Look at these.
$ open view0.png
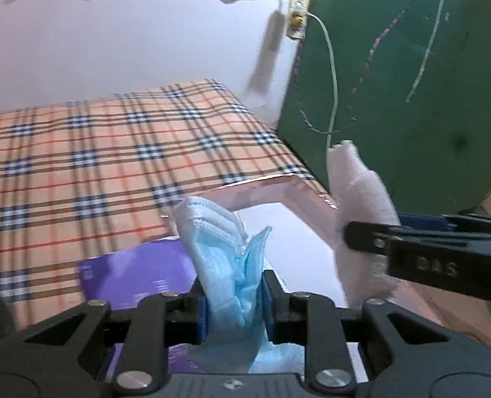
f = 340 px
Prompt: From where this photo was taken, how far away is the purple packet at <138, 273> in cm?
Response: ~23.2 cm

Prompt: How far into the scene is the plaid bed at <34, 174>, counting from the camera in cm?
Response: ~38.6 cm

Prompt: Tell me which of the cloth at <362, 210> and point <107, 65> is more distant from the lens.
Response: point <107, 65>

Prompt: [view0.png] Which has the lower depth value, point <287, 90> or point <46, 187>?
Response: point <46, 187>

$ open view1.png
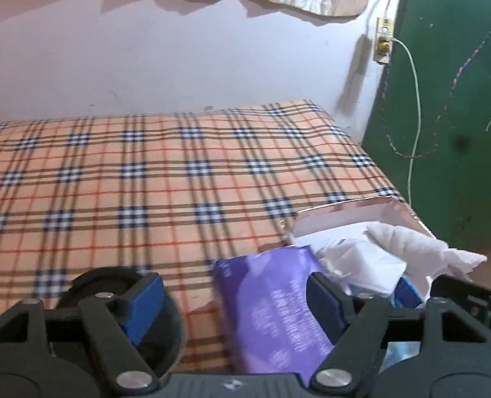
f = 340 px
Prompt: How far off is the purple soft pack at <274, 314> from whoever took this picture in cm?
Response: ~25.0 cm

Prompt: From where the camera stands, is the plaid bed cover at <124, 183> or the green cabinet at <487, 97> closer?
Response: the plaid bed cover

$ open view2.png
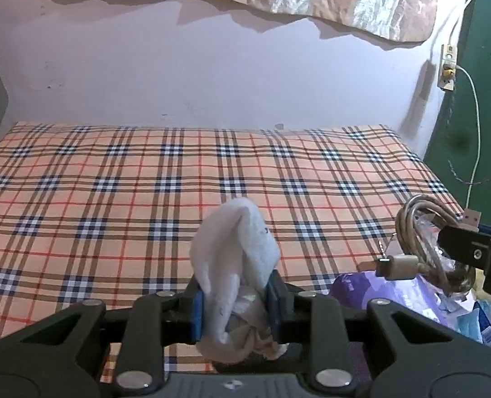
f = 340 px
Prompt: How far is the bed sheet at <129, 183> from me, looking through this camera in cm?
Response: ~49.9 cm

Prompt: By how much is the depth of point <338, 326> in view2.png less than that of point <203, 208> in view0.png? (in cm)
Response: 5.3 cm

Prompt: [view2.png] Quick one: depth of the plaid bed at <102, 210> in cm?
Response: ~44.6 cm

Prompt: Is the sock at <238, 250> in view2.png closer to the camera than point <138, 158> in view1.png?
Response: yes

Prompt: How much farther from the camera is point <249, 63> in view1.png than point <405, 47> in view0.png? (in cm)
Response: 31.9 cm

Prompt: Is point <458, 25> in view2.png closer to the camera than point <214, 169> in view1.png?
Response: no

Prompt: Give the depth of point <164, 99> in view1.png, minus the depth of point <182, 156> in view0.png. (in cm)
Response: 57.0 cm

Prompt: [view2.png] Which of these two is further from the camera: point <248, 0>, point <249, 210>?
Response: point <248, 0>

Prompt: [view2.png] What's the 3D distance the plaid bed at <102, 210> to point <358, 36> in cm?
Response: ~95.4 cm

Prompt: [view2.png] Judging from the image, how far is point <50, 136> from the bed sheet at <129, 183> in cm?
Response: ~24.5 cm

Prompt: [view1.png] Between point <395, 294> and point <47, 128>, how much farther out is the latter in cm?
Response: ~22.9 cm

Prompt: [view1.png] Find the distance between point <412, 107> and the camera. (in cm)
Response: ~99.8 cm

